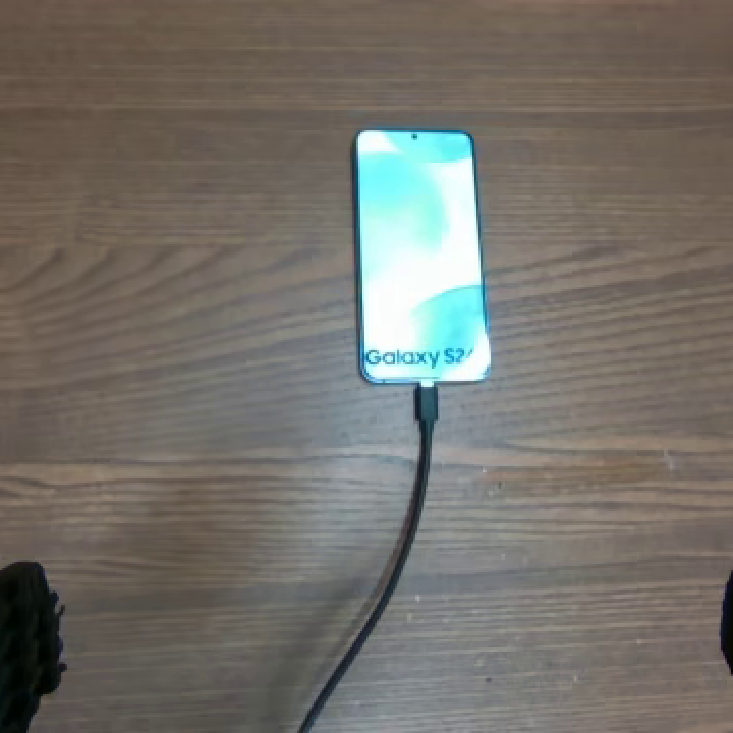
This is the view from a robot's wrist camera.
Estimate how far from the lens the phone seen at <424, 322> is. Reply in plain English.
The depth of the phone is 39cm.
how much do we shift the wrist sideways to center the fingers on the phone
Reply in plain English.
In the left-right direction, the phone is displaced from the claw by 3cm to the right.
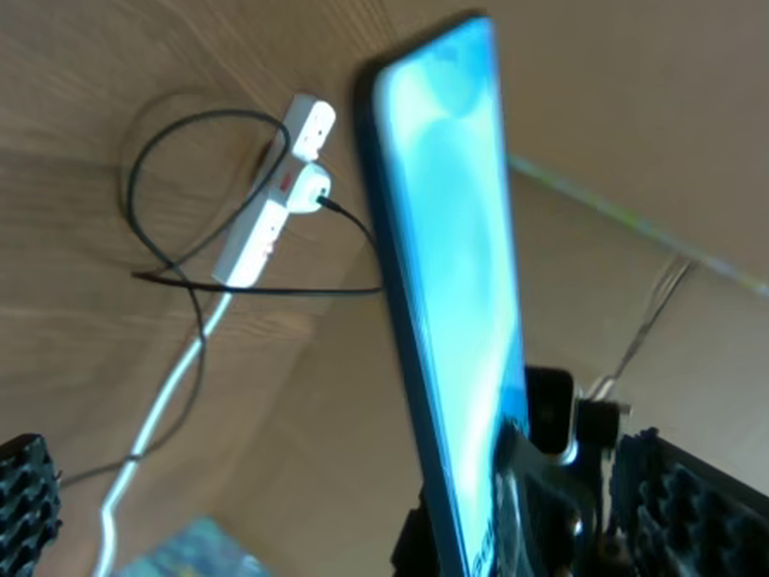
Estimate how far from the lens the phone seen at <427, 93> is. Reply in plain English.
The depth of the phone seen at <427, 93> is 12cm.
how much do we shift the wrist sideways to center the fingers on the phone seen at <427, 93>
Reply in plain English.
In the left-right direction, the phone seen at <427, 93> is displaced from the claw by 2cm to the right.
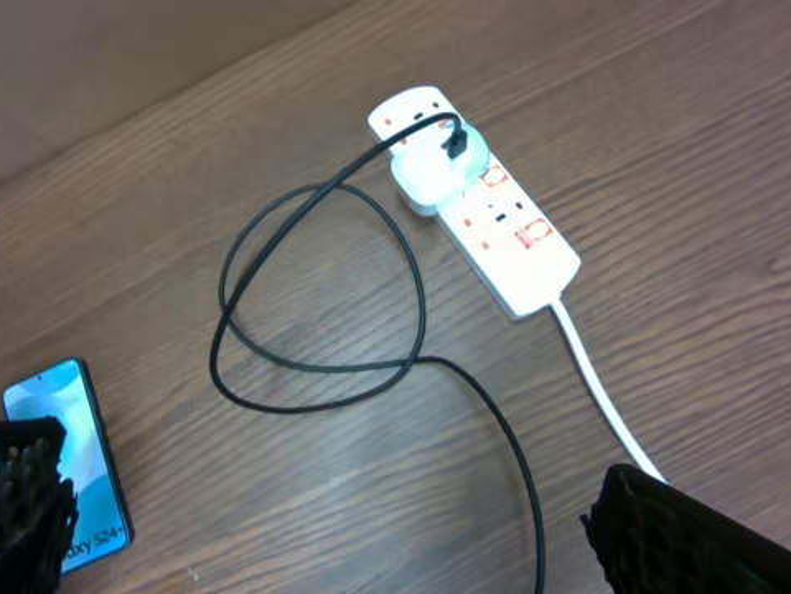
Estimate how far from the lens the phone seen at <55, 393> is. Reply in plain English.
The depth of the phone is 44cm.
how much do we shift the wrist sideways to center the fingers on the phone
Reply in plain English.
In the left-right direction, the phone is displaced from the claw by 24cm to the left.
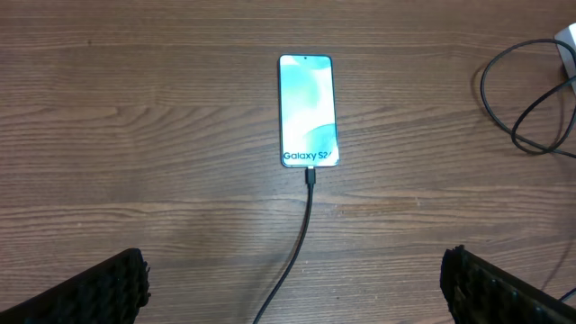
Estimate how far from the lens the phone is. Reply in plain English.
The depth of the phone is 39cm.
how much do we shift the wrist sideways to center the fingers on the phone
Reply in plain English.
In the left-right direction, the phone is displaced from the claw by 3cm to the right.
